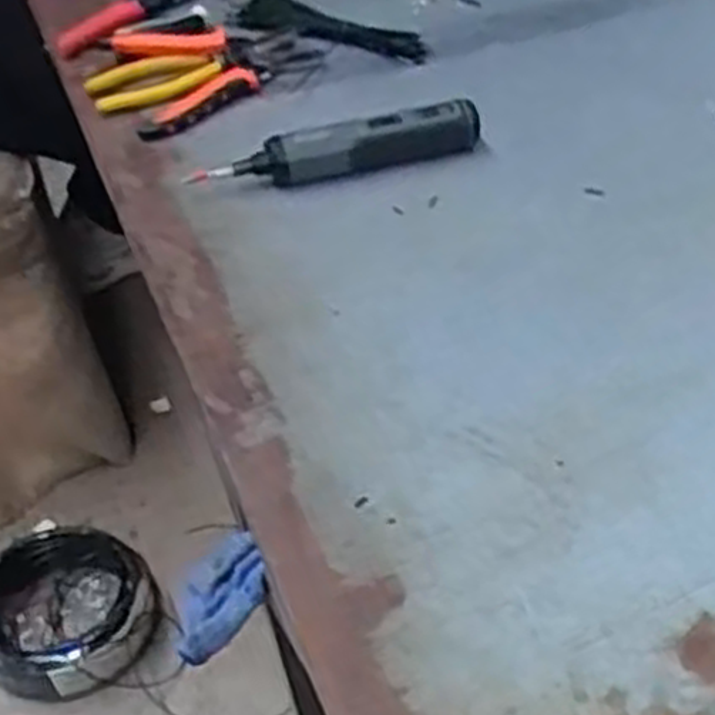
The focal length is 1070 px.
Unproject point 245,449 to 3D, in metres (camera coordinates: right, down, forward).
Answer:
(-0.062, 0.052, 0.610)

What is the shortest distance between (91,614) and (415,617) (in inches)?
31.81

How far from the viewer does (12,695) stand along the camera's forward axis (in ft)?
3.815

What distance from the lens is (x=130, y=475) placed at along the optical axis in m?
1.389

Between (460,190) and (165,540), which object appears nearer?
(460,190)

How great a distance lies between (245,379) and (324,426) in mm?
60

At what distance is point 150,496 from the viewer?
1.367 meters

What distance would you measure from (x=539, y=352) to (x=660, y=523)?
0.438 ft

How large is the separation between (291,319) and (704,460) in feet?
0.868

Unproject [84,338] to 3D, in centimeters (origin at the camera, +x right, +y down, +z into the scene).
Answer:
(-29.0, -1.9, 118.7)

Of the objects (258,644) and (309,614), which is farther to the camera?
(258,644)

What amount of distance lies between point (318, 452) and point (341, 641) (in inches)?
4.78

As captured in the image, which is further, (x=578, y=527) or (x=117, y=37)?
(x=117, y=37)

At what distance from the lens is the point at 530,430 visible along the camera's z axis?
0.606 metres

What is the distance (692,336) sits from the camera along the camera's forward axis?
2.122 ft

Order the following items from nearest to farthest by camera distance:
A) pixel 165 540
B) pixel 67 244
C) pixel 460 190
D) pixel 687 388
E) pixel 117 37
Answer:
pixel 687 388
pixel 460 190
pixel 117 37
pixel 165 540
pixel 67 244

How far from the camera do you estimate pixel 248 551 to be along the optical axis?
0.652 meters

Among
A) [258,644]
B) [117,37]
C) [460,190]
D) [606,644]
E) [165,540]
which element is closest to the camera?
[606,644]

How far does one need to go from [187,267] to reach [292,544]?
0.230m

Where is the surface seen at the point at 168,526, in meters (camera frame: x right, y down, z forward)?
(-0.228, 0.206, 1.320)

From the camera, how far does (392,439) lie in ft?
1.997

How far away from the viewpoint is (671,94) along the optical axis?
837mm

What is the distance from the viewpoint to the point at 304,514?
579mm
